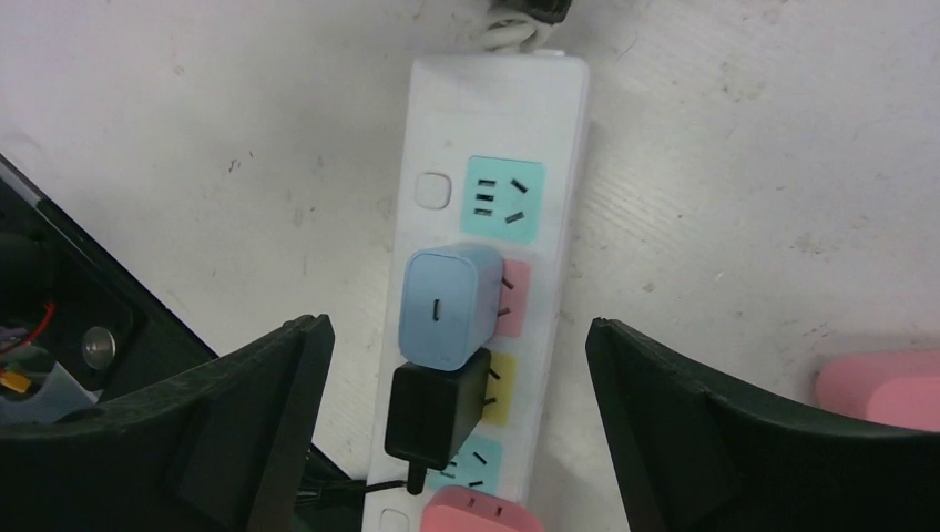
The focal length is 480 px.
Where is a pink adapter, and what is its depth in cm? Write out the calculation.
Location: (461, 510)
Edge pixels: (425, 508), (524, 508)
Span in pixels = 524 − 425 = 99 px
True span ≈ 4.5 cm
Distance = focal length × true span / span in pixels = 480 × 4.5 / 99 = 21.8 cm
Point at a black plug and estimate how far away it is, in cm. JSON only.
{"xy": [439, 398], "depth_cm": 17.3}
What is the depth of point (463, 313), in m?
0.170
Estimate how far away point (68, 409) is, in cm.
35.2
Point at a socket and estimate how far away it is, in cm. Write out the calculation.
Location: (503, 185)
Edge pixels: (498, 238), (507, 160)
Span in pixels = √((507 − 498)² + (238 − 160)²) = 79 px
True span ≈ 3.3 cm
Distance = focal length × true span / span in pixels = 480 × 3.3 / 79 = 20.1 cm
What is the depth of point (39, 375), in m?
0.357
